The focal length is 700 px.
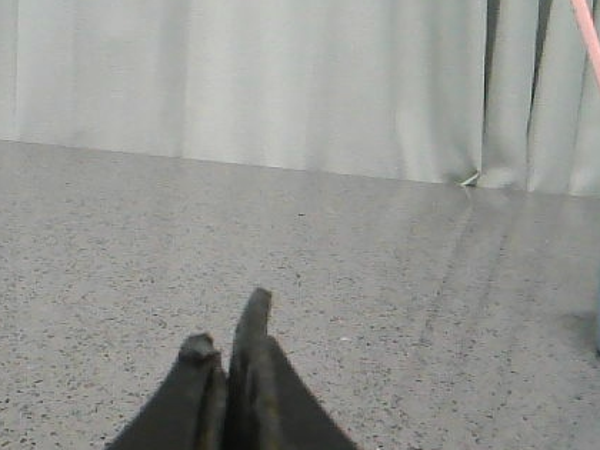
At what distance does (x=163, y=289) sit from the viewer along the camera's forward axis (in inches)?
16.86

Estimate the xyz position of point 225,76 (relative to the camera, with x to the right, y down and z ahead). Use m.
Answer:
(-0.082, -0.163, 0.766)

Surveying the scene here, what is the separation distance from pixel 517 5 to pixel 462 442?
58.0cm

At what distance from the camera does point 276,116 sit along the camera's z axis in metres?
0.79

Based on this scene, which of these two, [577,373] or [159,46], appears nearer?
[577,373]

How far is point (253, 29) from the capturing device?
2.467 ft

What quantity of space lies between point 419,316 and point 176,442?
1.219ft

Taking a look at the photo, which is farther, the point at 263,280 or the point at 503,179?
the point at 503,179

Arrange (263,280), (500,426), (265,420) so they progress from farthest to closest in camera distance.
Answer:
1. (263,280)
2. (500,426)
3. (265,420)

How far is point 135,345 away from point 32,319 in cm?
6.1

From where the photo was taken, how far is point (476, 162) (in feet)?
2.70

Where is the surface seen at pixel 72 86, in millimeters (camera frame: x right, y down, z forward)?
(-248, -151, 749)

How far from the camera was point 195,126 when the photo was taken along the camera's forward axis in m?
0.78

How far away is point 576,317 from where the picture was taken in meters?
0.48

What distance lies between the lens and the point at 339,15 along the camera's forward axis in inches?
29.65

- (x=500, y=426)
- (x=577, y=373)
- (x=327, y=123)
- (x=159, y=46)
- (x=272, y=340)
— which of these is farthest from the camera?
(x=327, y=123)

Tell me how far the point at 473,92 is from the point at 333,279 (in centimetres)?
38.8

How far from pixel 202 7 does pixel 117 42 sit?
97 mm

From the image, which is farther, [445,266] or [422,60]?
[422,60]

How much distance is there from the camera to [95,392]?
1.009 ft

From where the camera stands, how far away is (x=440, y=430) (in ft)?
1.05

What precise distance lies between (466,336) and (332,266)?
0.12m

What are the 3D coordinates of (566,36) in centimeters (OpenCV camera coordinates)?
(28.5, -20.3, 79.0)
